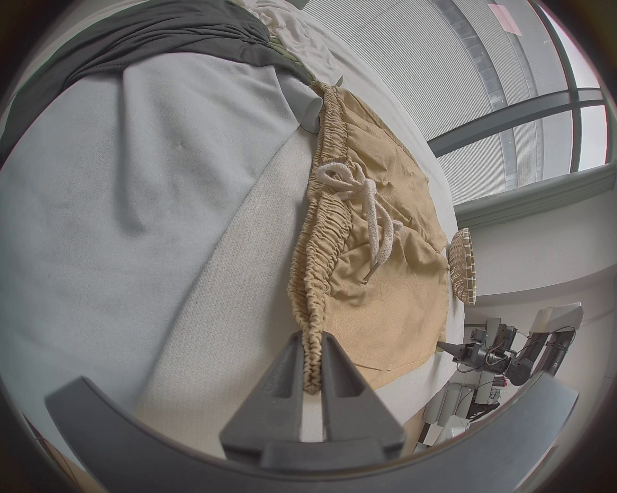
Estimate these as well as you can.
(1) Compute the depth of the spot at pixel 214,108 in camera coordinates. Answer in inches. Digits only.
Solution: 3.3
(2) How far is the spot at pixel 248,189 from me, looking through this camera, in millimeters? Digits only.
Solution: 110
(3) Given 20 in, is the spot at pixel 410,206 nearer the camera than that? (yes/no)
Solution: Yes.
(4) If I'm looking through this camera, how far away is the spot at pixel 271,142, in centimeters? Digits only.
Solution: 12.3
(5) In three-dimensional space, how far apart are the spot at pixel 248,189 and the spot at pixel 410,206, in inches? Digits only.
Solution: 8.9
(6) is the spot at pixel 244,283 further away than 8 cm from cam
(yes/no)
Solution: Yes.
